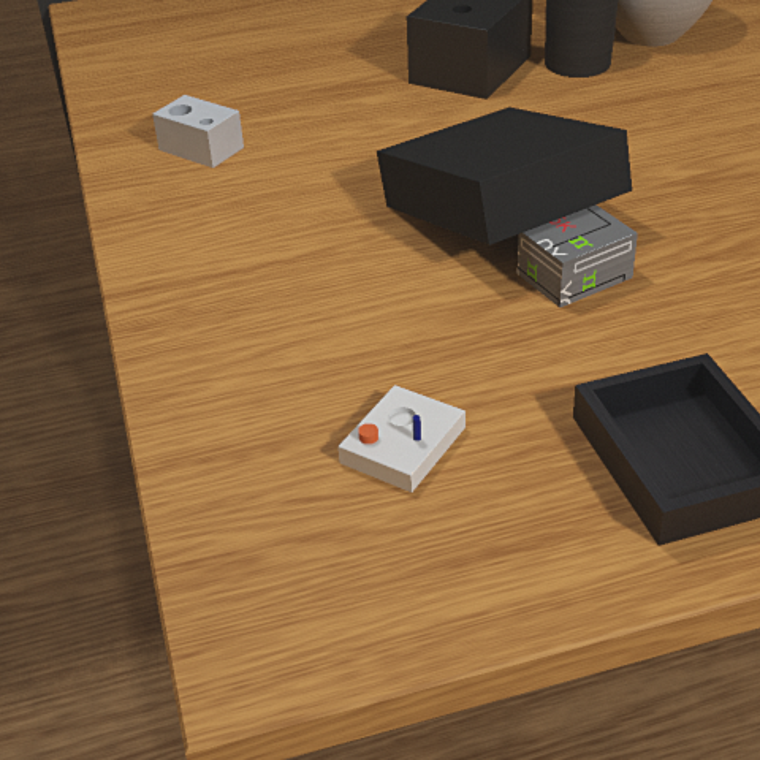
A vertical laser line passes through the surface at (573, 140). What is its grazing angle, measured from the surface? 76°
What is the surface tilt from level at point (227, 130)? 89°
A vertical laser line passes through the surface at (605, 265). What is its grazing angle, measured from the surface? 0°
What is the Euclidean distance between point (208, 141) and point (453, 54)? 9 inches
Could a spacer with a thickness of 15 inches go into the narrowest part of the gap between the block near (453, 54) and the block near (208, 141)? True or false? False
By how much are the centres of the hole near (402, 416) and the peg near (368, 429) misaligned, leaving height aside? 1 inch
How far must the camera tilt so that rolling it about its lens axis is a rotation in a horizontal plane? 50°
